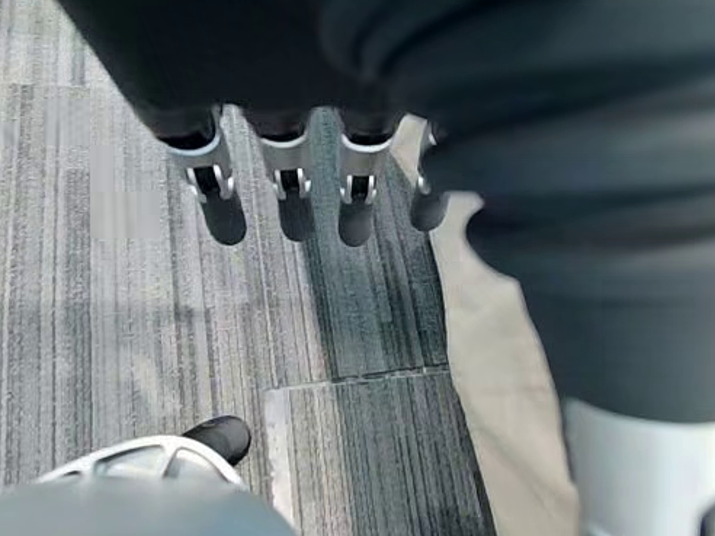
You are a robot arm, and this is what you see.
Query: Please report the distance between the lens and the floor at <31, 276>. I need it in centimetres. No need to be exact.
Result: Roughly 50 cm.
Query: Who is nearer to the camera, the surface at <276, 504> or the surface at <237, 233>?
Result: The surface at <237, 233>.
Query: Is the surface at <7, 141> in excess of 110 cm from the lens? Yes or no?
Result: No.
